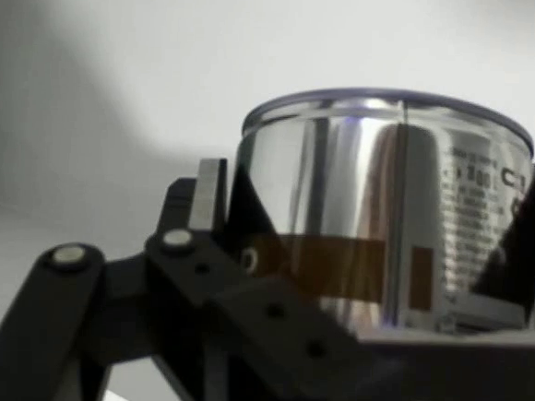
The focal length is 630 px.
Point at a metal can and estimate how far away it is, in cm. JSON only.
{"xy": [384, 174], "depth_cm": 13.3}
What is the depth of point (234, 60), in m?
0.685
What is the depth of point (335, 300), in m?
0.127
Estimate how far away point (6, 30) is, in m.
0.973
